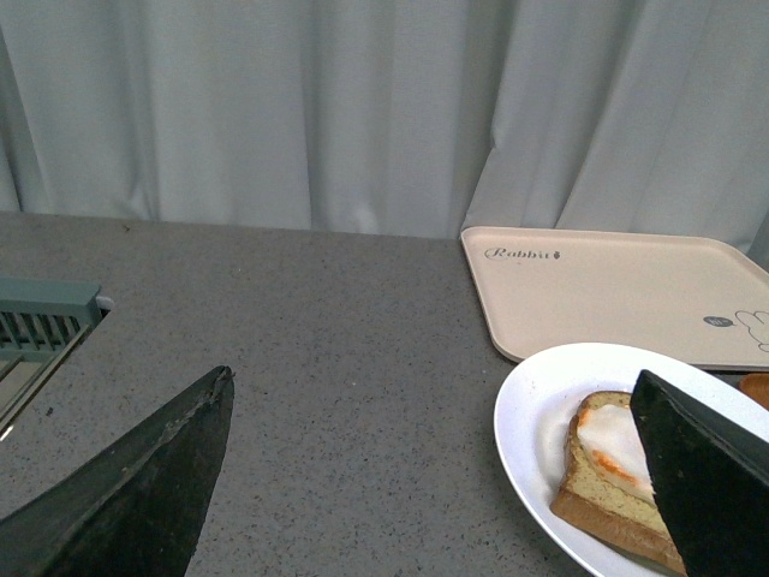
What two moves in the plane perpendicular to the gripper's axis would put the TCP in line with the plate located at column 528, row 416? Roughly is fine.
Move 0.10 metres right and 0.20 metres down.
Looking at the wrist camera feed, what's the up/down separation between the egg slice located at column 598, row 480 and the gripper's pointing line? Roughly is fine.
A correction of 0.19 metres down.
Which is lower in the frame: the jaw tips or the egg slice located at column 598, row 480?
In the frame, the egg slice located at column 598, row 480 appears lower than the jaw tips.
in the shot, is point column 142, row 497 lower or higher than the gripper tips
Point column 142, row 497 is lower in the shot.
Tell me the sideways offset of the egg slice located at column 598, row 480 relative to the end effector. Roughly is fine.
Close to 0.13 metres right.
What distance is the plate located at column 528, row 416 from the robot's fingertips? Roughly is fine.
I'd put it at 0.30 metres.
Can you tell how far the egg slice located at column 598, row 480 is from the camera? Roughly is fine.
Roughly 0.30 metres.
